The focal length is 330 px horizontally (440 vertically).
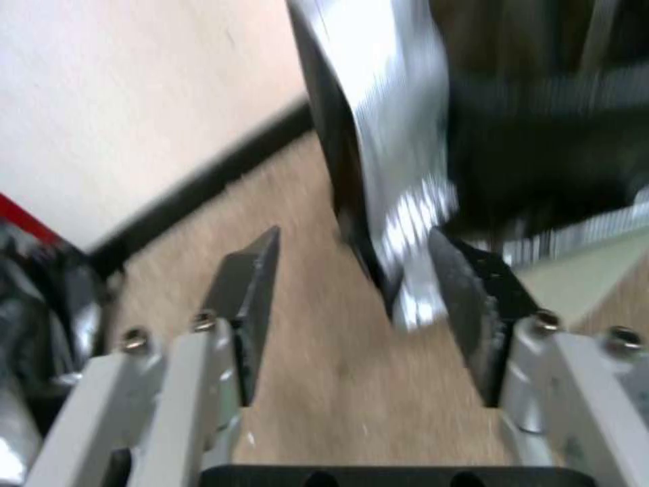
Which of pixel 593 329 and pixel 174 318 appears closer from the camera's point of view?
pixel 593 329

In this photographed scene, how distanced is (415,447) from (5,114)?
1.862 ft

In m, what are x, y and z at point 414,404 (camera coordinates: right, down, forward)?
(0.091, 0.123, 0.337)

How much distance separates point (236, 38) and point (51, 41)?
0.210 meters

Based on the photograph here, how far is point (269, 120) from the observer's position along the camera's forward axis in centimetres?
53.1

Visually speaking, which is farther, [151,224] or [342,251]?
[151,224]

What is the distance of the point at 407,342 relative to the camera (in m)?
0.362

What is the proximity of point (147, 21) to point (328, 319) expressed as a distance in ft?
1.148

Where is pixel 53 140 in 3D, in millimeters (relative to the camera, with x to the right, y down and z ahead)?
(-372, -107, 444)

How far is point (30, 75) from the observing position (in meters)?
0.390

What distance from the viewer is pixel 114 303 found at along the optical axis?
53.8 centimetres

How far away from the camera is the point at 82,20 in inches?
14.68

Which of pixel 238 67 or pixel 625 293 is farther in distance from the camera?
pixel 238 67

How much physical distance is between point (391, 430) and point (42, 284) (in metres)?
0.488

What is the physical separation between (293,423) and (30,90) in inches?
17.42

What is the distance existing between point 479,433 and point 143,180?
20.90 inches

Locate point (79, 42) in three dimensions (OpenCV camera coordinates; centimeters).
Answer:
(-29.3, -18.1, 38.6)

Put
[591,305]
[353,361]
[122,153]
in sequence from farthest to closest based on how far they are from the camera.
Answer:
[122,153] > [353,361] > [591,305]

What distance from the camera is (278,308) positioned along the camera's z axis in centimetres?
43.8

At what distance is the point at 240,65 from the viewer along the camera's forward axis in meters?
0.462

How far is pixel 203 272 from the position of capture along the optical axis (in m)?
0.512

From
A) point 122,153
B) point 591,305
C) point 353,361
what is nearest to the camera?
point 591,305

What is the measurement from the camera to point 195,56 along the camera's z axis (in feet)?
1.429
